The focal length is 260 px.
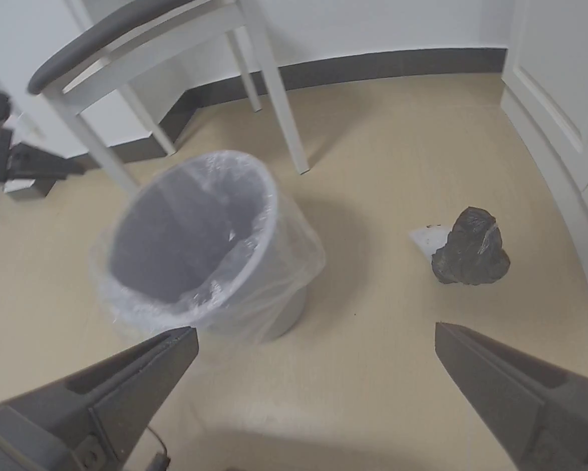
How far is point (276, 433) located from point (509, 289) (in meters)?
0.43

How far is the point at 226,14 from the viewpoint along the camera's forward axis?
0.30 metres

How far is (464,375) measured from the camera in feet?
0.24

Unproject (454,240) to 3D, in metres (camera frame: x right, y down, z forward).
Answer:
(0.205, 0.011, 0.299)

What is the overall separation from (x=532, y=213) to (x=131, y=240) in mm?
688

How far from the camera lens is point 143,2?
0.24 m

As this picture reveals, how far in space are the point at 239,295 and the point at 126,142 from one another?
33.08 inches

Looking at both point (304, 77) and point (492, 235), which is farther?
point (304, 77)

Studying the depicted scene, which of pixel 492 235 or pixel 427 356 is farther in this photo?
pixel 427 356

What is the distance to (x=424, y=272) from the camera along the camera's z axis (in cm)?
41.3

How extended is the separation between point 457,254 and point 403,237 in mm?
156

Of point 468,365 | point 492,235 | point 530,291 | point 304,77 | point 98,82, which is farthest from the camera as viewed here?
point 304,77

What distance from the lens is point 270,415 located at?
367 mm

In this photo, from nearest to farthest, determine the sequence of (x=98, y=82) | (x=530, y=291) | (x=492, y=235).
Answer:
(x=492, y=235) < (x=98, y=82) < (x=530, y=291)

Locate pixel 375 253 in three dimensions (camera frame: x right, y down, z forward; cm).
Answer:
(14.7, 3.5, 45.6)

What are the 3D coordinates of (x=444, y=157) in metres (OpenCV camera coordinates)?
(0.343, -0.171, 0.515)

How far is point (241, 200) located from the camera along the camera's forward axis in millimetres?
367

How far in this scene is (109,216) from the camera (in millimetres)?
736

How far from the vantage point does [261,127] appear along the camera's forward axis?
753 millimetres

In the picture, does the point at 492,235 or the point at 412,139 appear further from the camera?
the point at 412,139

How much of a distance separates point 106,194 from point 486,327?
111.3 cm

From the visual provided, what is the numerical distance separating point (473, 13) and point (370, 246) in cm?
76.7

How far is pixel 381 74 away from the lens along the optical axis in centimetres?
72.8
